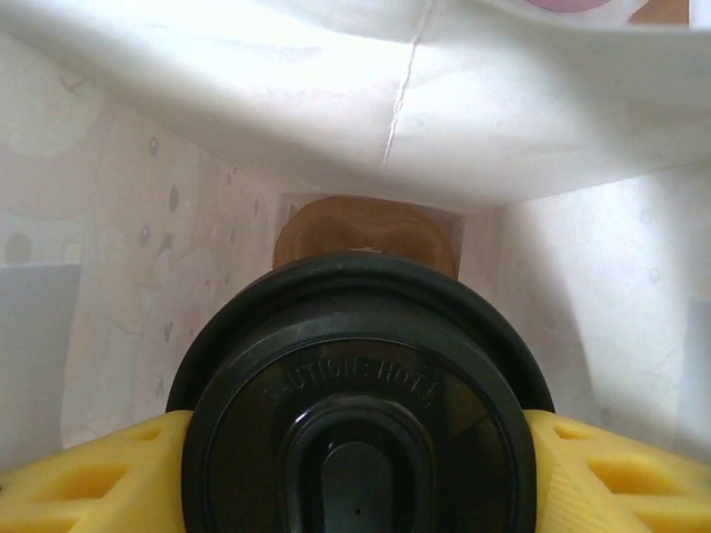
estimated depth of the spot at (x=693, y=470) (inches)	2.6
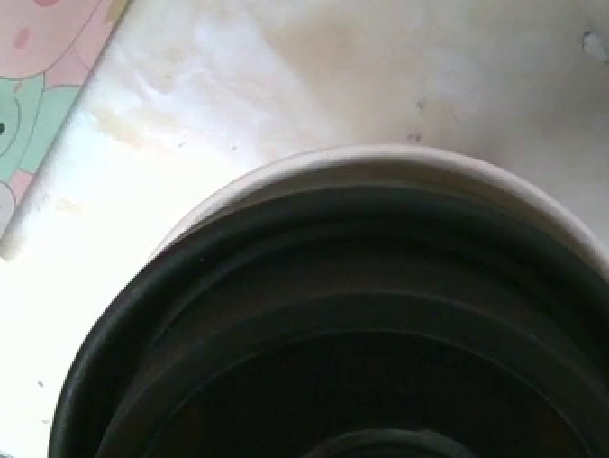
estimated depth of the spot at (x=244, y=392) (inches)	3.2
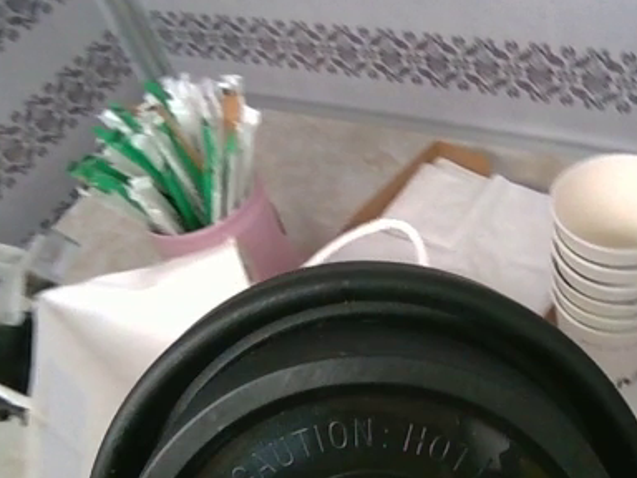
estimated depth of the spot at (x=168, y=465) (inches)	3.2
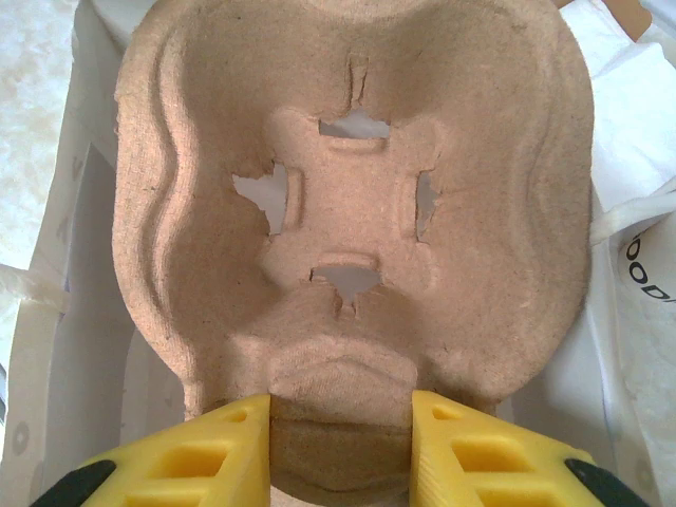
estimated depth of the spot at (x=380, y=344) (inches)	3.6
